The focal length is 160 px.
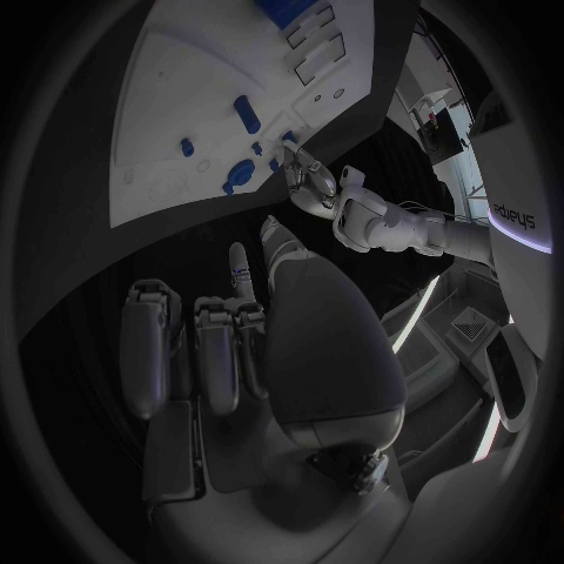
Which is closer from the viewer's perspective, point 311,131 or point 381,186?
point 311,131

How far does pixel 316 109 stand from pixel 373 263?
3.576 ft

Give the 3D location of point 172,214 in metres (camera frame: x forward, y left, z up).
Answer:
(0.273, 0.220, 0.112)

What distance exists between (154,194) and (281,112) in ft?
0.75

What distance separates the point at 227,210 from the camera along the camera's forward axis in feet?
1.58

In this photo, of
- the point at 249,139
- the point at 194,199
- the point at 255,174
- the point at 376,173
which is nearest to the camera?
the point at 249,139

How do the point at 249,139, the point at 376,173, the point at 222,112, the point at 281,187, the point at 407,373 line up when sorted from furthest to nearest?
the point at 407,373 → the point at 376,173 → the point at 281,187 → the point at 249,139 → the point at 222,112

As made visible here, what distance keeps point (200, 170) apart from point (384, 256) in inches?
50.17

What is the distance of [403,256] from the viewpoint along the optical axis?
104.3 cm

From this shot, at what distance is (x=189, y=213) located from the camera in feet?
1.07

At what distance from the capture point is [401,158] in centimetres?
92.5

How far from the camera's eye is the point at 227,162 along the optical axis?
0.827 ft

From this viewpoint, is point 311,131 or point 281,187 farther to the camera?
point 281,187

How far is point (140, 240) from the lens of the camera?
0.25m

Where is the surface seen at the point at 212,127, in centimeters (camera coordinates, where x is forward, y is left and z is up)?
(14.4, 7.9, 14.8)

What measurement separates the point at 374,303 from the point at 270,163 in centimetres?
120.6

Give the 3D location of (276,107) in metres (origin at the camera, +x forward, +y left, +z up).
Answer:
(0.188, 0.003, 0.216)

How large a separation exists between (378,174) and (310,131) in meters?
1.03

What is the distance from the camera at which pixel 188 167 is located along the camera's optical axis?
19.4cm

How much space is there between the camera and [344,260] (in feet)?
3.58

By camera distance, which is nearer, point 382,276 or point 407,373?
point 382,276

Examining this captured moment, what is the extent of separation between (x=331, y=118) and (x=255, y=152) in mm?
203

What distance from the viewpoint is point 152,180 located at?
0.522ft
